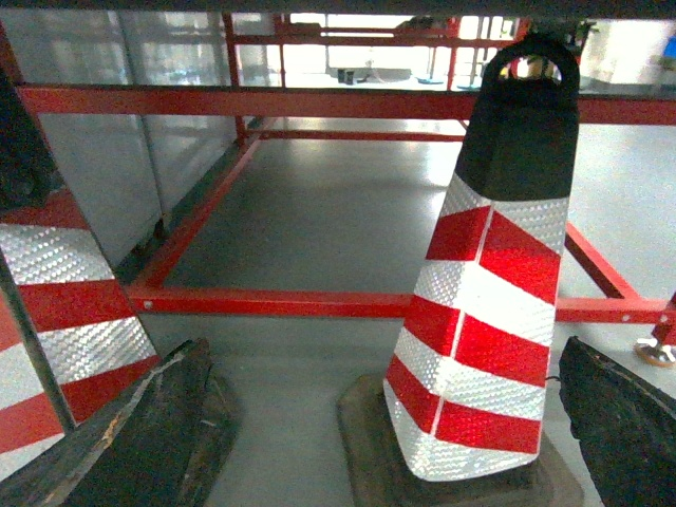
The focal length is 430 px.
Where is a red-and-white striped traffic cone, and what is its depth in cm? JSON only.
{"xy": [470, 361], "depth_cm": 51.7}
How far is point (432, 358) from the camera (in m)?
0.549
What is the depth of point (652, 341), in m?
0.937
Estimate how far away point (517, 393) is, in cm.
54.9
